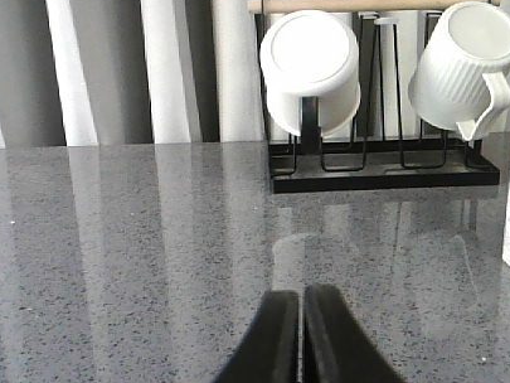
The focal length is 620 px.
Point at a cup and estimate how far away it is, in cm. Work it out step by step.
Location: (459, 90)
Edges: (442, 128), (498, 9)
Apparent size = √((498 − 442)² + (128 − 9)²) = 132 px
True size ≈ 11.7 cm
Distance from the camera = focal length × true size / apparent size = 620 × 11.7 / 132 = 55.0 cm
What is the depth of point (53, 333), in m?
0.367
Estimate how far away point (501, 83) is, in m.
0.521
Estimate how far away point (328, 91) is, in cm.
52.6
